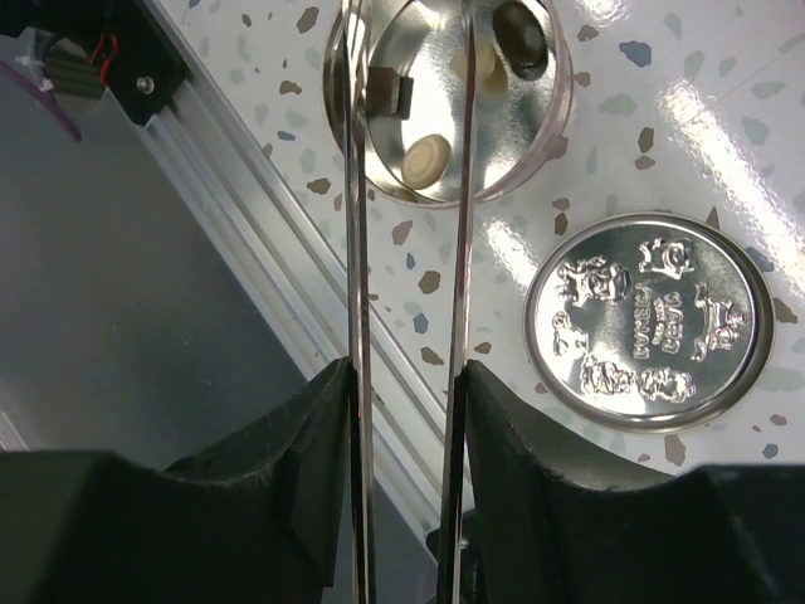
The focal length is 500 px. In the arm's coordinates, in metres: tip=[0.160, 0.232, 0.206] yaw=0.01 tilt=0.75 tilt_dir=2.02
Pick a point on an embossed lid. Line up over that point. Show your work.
Embossed lid: at (649, 313)
Spot straight below the gripper: (522, 279)
Offset right in the image: about 0.079 m
Offset up in the image: about -0.017 m
Image right, in the arm's axes = (cos(yaw), sin(yaw)) = (cos(0.01), sin(0.01)) = (1.000, 0.010)
Image up, in the arm's axes = (-sin(yaw), cos(yaw)) = (-0.010, 1.000)
Move = offset right * image right + offset up * image up = 0.079 * (1.000, 0.010) + (-0.017) * (-0.010, 1.000) = (0.079, -0.016) m
New position = tip + move = (0.160, 0.232) + (0.079, -0.016) = (0.239, 0.216) m
Distance to move = sqrt(0.079^2 + (-0.016)^2) = 0.081 m
Already lined up (within 0.02 m)? 0.081 >= 0.02, so no
